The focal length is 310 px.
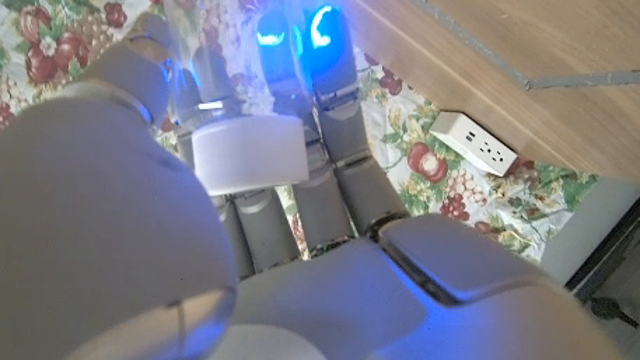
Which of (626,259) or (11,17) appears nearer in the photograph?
(11,17)

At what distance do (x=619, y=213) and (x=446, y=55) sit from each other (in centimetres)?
194.3

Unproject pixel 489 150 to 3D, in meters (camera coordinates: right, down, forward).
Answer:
(0.301, -0.049, 0.627)

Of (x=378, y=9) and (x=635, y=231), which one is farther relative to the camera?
(x=635, y=231)

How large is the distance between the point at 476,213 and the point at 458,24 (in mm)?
437

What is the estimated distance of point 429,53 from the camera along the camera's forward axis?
0.467m

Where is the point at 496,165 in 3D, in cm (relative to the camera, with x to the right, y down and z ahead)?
(32.0, -2.3, 64.1)

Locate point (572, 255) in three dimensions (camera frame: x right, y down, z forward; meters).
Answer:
(1.288, 0.365, 1.856)

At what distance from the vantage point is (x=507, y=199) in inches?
27.38

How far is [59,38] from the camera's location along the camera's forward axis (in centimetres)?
52.0

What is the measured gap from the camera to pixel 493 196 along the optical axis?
0.698 m

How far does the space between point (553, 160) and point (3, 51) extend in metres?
0.986

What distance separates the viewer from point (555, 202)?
0.689m

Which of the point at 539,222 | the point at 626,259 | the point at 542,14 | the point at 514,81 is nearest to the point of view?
the point at 542,14

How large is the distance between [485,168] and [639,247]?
5.071 feet

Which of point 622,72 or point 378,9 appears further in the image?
point 378,9

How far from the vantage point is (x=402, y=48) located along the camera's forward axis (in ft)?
1.643

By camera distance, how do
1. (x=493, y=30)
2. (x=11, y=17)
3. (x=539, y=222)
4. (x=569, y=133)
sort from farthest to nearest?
1. (x=539, y=222)
2. (x=11, y=17)
3. (x=569, y=133)
4. (x=493, y=30)

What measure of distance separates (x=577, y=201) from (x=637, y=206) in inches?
60.28

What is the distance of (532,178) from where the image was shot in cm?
68.9

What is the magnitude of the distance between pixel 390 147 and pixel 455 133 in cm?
11.7

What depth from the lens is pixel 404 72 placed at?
597 mm

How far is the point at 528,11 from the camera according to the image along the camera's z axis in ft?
0.953
